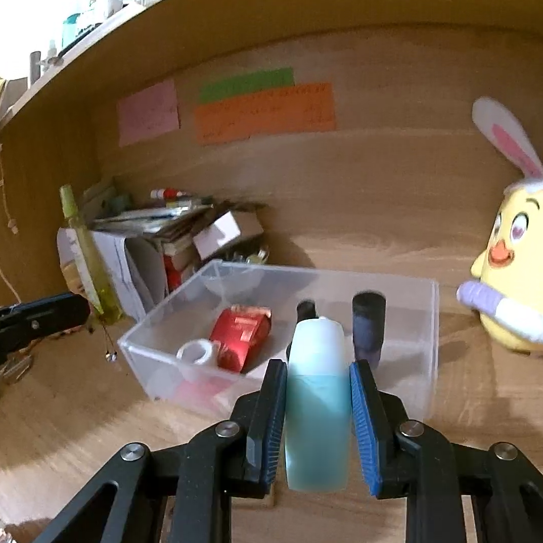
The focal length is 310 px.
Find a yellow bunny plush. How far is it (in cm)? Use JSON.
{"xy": [540, 281], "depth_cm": 21.9}
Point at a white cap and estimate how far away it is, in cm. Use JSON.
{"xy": [318, 349], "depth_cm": 11.8}
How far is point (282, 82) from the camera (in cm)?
33.2
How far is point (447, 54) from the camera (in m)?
0.258
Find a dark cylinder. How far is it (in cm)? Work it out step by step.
Position in the image: (367, 323)
Opposite edges: (352, 330), (384, 330)
Span in the image = 384 - 352 = 32 px
Physical span ~ 2.5 cm
Depth = focal length * physical span / span in the image = 310 * 2.5 / 32 = 24.2 cm
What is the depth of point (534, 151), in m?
0.250
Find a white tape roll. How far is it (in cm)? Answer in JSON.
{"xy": [199, 352], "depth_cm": 29.5}
